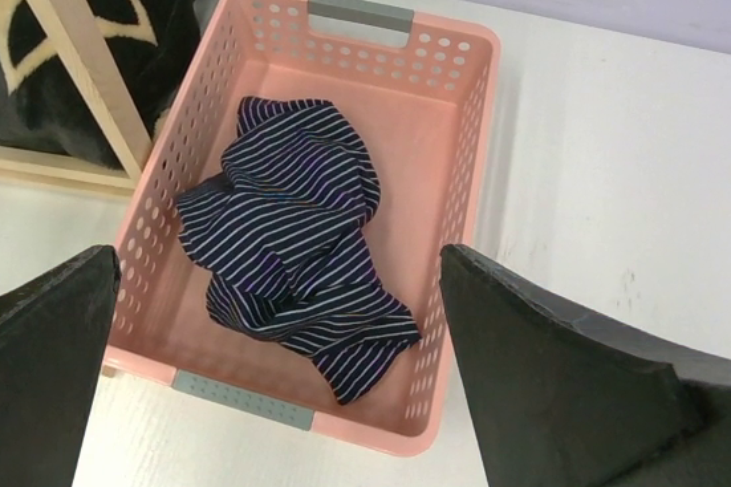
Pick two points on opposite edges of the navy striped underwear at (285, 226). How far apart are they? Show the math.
True size ≈ 23.9 cm
Opposite edges: (240, 105), (351, 401)
Size in pixels = √((351 − 240)² + (401 − 105)²) = 316 px
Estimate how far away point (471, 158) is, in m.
0.378
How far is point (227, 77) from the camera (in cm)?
46.6
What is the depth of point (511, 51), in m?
0.507
